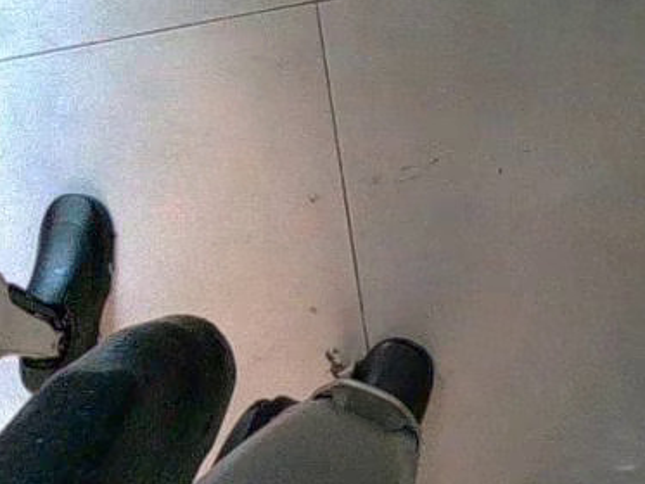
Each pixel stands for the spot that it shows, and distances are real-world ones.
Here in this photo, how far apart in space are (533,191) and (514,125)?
61 mm

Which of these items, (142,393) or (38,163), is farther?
(38,163)

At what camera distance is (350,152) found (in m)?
0.640

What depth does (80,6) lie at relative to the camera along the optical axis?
2.279 ft

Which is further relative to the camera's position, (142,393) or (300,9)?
(300,9)

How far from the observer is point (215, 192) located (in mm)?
662

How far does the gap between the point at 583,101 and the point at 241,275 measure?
34.6 centimetres

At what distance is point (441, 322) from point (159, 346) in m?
0.549

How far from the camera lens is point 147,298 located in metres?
0.671

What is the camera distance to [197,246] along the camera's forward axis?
663 millimetres

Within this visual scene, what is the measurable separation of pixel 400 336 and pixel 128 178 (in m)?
0.292

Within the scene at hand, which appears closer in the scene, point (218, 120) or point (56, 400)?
point (56, 400)

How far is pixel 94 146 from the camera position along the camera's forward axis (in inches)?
26.98

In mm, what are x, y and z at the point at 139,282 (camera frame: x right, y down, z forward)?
(-169, 39, 673)

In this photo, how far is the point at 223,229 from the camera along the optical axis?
65.9cm

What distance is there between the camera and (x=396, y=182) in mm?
631

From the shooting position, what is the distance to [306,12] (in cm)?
65.4

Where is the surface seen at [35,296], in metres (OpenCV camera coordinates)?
(-0.247, 0.048, 0.637)

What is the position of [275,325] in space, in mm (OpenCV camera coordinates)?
(-41, 77, 647)

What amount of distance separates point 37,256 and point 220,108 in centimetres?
21.5

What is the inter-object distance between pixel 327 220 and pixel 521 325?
0.650 feet
